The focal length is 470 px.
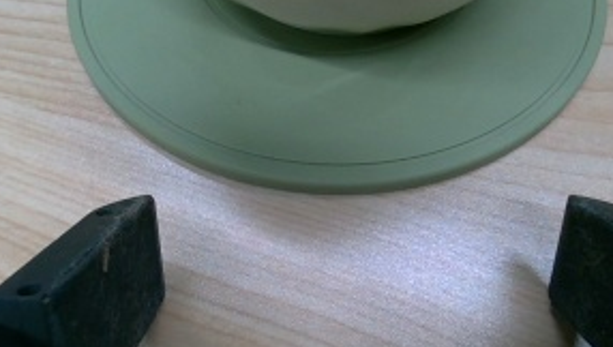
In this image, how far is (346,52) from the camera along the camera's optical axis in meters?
0.126

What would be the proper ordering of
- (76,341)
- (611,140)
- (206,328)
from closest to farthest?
1. (76,341)
2. (206,328)
3. (611,140)

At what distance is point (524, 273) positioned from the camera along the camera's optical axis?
0.324 feet

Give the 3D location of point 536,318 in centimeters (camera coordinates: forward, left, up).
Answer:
(9.4, -4.8, -3.0)

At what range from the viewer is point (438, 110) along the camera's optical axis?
4.58 inches

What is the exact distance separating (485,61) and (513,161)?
0.029 metres

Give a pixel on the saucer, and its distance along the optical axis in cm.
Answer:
[335,108], 11.7 cm

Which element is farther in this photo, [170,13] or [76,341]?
[170,13]

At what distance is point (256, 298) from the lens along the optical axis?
0.320 feet

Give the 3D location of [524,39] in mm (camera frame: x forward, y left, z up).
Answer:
(128, -59, 36)

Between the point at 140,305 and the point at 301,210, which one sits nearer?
the point at 140,305

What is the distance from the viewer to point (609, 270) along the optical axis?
0.072 meters

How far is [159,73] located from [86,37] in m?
0.027

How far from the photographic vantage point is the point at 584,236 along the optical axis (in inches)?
3.07

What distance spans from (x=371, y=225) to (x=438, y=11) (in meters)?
0.051

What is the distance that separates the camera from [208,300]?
98 mm

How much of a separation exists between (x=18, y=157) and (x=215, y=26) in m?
0.061

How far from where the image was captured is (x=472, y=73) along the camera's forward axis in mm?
122
